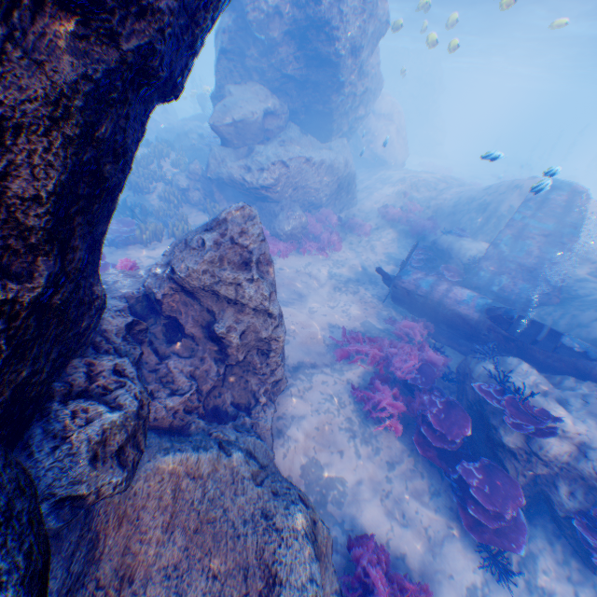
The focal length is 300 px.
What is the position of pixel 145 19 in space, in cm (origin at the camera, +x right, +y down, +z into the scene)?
(-110, -200, 214)

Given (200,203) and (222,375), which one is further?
(200,203)

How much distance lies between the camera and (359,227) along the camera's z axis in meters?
15.6

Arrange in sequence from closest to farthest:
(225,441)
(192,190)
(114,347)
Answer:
(114,347)
(225,441)
(192,190)

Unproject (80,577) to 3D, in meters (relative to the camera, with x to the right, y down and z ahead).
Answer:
(-1.91, 2.45, 2.62)

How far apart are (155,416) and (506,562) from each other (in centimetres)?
696

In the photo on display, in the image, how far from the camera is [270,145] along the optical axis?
41.9ft

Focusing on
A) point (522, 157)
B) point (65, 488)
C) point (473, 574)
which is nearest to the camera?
point (65, 488)

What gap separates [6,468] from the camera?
1.72 metres

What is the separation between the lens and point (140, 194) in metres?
14.3

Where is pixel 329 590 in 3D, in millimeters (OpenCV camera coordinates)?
(426, 3984, 4066)

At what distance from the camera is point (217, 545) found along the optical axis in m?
3.44

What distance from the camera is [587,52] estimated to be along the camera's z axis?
1252 inches

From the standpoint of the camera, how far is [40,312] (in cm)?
223

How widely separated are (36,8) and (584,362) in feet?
34.9

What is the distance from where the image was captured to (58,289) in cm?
233

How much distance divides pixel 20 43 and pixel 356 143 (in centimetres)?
2375

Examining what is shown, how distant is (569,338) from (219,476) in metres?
8.59

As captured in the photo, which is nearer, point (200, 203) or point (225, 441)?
point (225, 441)

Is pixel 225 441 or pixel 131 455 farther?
pixel 225 441

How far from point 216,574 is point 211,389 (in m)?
2.76

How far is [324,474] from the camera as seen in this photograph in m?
6.16

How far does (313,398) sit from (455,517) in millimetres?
3766
